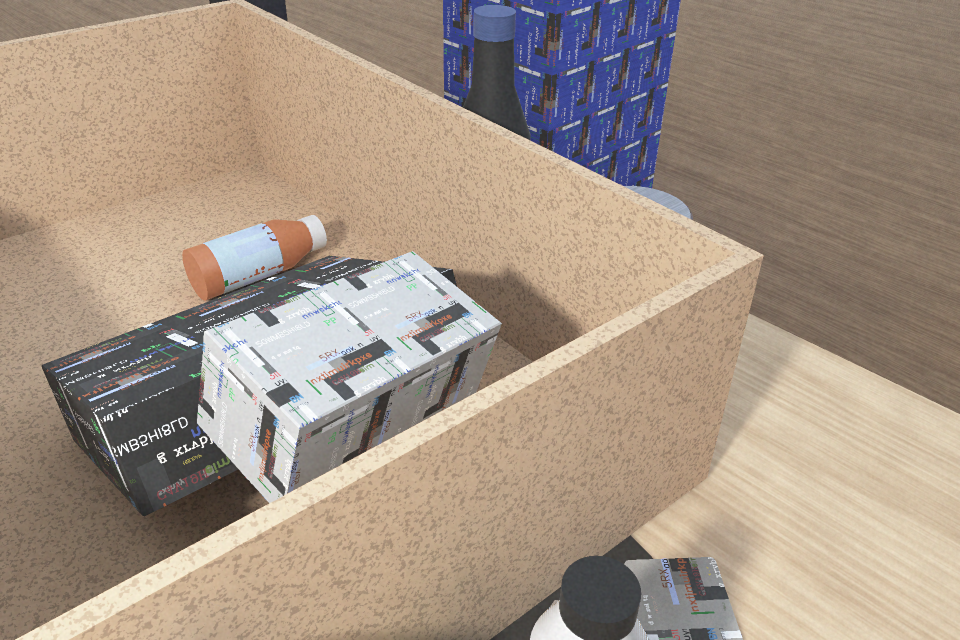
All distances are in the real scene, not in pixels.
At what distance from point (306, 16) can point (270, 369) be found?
342.2cm

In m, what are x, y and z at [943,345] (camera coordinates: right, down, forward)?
(0.957, 0.053, 1.726)

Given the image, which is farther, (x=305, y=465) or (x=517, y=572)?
(x=517, y=572)

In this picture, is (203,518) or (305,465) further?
(203,518)

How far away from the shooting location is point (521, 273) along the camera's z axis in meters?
0.602

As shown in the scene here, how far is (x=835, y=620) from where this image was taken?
46.3cm

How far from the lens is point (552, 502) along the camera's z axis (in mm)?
420

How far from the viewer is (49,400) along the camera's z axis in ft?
1.934

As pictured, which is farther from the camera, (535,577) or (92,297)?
(92,297)

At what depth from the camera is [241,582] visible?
0.968ft

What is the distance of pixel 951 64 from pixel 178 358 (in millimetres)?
3413

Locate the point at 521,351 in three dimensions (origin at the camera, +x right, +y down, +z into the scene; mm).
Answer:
(32, 24, 639)

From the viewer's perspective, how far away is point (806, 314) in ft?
5.931

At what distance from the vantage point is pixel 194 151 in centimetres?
84.5

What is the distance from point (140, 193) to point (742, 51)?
112.99 inches

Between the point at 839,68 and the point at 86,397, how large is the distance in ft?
10.431

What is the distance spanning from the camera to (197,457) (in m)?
0.436
